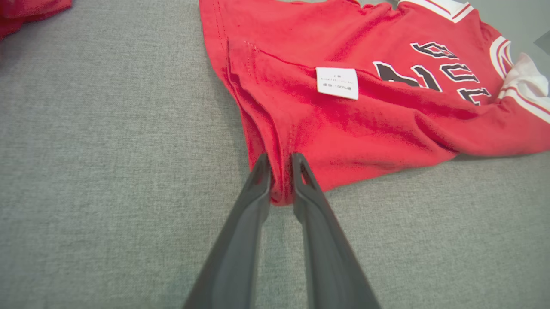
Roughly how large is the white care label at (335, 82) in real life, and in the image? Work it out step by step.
Real size ≈ 2.8 cm
Edge pixels: (317, 81), (357, 84)
Size in the image = √((357 - 317)² + (84 - 81)²) = 40 px
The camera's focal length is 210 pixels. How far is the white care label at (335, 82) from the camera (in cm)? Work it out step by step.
Depth = focal length · real size / size in the image = 210 · 2.8 / 40 = 14.7 cm
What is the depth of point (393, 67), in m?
0.204
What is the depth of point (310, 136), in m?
0.142
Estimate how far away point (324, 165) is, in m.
0.139
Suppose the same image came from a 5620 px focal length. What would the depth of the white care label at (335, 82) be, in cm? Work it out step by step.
Depth = focal length · real size / size in the image = 5620 · 2.8 / 40 = 393.4 cm
